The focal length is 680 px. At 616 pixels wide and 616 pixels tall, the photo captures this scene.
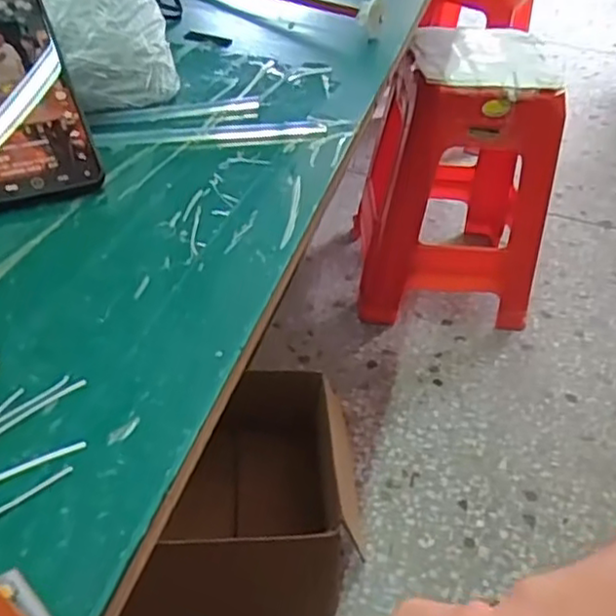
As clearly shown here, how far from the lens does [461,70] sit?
1212 mm

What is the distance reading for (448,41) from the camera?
1299 millimetres

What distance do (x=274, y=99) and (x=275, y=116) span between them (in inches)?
1.22

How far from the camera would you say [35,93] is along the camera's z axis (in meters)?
0.411

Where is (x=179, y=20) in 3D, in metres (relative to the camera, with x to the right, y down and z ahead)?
(-0.123, -0.276, 0.640)

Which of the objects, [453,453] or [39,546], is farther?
[453,453]

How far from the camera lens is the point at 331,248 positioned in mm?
1687

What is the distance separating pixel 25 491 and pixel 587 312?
150.1cm

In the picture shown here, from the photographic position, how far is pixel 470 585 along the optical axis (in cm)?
105.0

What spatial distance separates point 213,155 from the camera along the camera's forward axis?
45.7cm

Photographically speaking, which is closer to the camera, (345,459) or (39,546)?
(39,546)

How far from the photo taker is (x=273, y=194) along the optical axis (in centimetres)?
42.6

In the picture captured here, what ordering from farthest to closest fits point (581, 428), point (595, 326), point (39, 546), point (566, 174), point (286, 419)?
point (566, 174), point (595, 326), point (581, 428), point (286, 419), point (39, 546)

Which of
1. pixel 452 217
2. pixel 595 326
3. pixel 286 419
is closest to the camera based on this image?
pixel 286 419

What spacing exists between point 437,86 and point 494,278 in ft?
1.424

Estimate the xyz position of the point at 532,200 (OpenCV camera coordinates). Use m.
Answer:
(0.435, -0.209, 1.291)

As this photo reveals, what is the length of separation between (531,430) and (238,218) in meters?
1.024

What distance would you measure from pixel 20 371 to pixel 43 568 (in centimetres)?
9.3

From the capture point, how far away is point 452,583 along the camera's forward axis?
3.451ft

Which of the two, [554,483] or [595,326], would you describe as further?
[595,326]

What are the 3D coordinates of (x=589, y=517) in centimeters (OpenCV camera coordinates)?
(47.3, 35.0, 115.2)

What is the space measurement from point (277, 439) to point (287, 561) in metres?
0.215

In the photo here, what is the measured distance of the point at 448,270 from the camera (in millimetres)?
1397
